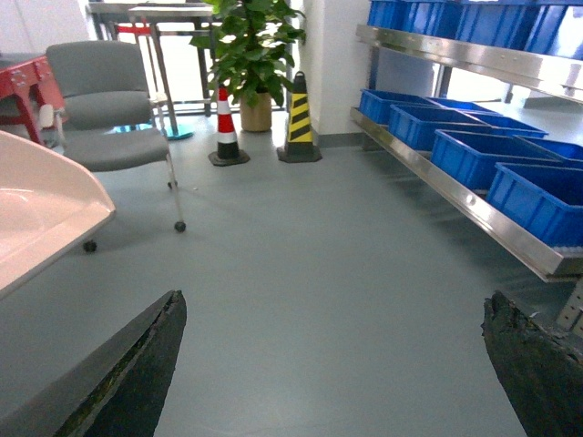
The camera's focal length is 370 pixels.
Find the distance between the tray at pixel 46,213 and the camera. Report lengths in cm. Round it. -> The depth is 28cm.
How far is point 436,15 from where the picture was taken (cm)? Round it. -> I'd estimate 173cm.
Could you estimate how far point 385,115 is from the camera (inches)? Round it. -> I'd estimate 95in.
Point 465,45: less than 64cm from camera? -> No
